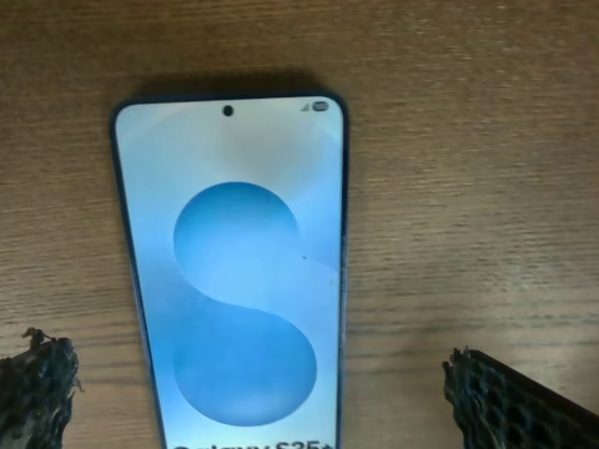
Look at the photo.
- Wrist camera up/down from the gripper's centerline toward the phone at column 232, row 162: up
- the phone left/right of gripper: left
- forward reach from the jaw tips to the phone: 57 millimeters
